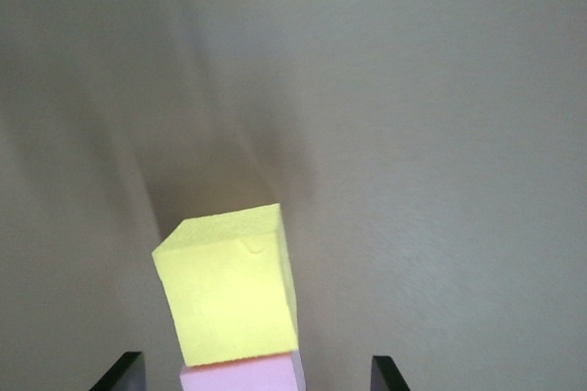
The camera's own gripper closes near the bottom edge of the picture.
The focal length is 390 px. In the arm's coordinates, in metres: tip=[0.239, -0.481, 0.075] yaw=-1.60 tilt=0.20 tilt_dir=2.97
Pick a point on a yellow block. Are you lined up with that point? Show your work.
Yellow block: at (224, 269)
Spot straight below the gripper: (262, 350)
Offset right in the picture ~ -0.015 m
Offset up in the picture ~ 0.042 m
Picture right, in the arm's axes = (cos(yaw), sin(yaw)) = (cos(-1.60), sin(-1.60)) = (-0.029, -1.000)
Picture up, in the arm's axes = (-sin(yaw), cos(yaw)) = (1.000, -0.029)
Move = offset right * picture right + offset up * picture up = -0.015 * (-0.029, -1.000) + 0.042 * (1.000, -0.029) = (0.042, 0.014) m
Goal = tip + move = (0.239, -0.481) + (0.042, 0.014) = (0.281, -0.467) m
Length of the move = sqrt(0.042**2 + 0.014**2) = 0.044 m
Lined up (within 0.02 m)? 0.044 >= 0.02, so no
